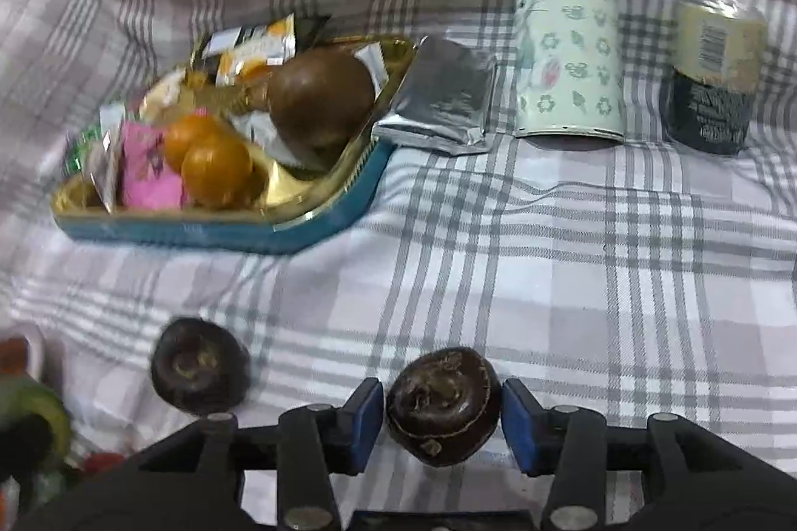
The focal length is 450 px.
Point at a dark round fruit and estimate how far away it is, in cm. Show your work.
Pixel: (444, 401)
Endpoints: (408, 450), (483, 358)
Size in the image = √((483 − 408)² + (450 − 358)²) = 119 px
Actual size ≈ 3.5 cm
Depth = focal length × actual size ÷ size in the image = 450 × 3.5 ÷ 119 = 13.2 cm
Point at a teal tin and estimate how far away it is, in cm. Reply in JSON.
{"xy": [333, 199], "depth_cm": 21.4}
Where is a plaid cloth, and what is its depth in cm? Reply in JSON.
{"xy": [740, 294], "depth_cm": 17.7}
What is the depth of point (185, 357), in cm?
16.9
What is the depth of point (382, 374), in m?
0.182
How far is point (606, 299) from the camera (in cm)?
18.8
